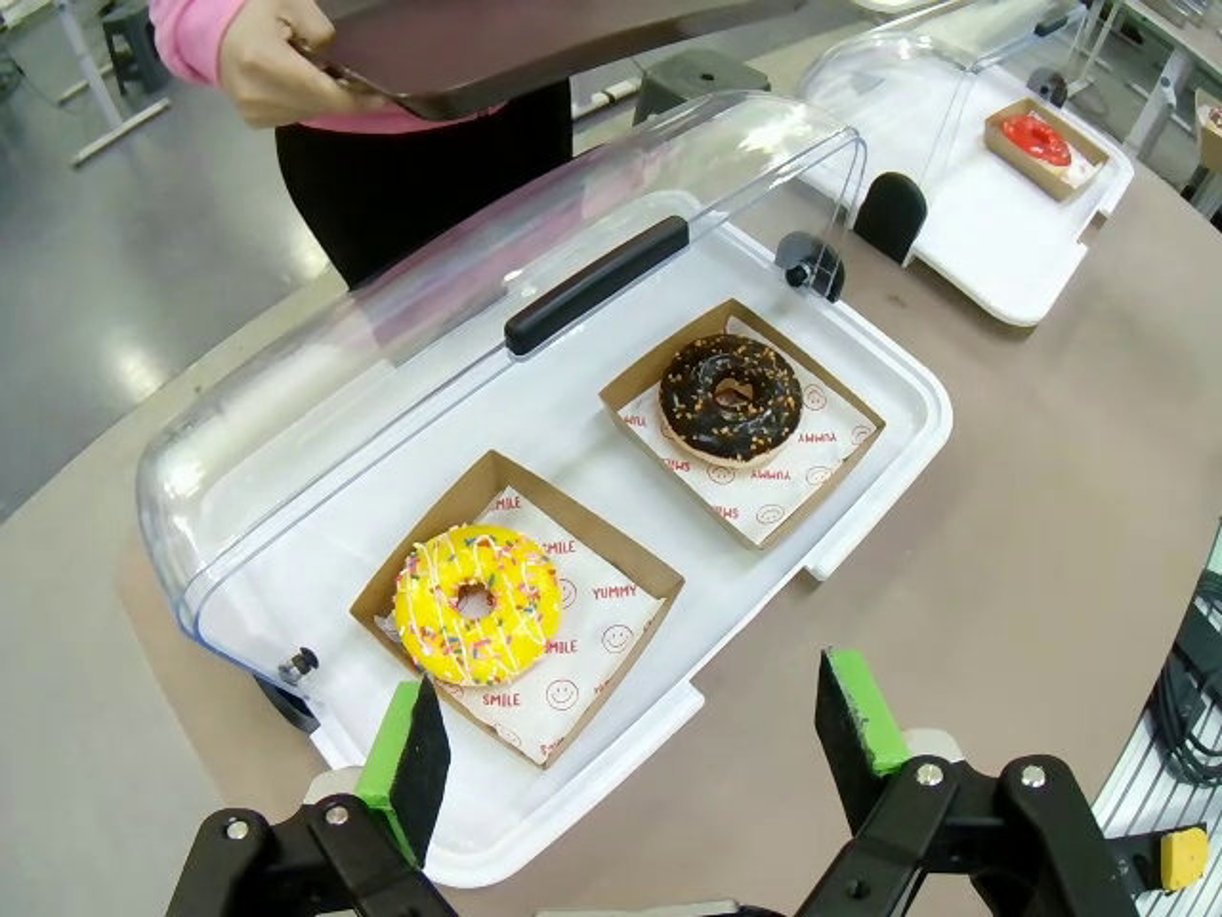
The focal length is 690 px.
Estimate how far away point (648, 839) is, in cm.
34.2
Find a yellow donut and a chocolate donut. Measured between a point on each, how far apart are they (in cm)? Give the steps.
Yellow donut: pixel (455, 648), depth ≈ 35.3 cm
Chocolate donut: pixel (728, 392), depth ≈ 43.8 cm
Difference across the image ≈ 21.4 cm
Depth difference = 43.8 - 35.3 = 8.5 cm
Distance = √(difference across the image² + depth difference²) = √(21.4² + 8.5²) = 23.0 cm
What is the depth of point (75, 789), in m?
1.056
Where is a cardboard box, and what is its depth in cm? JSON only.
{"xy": [493, 472], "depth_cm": 41.3}
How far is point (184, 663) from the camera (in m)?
0.375
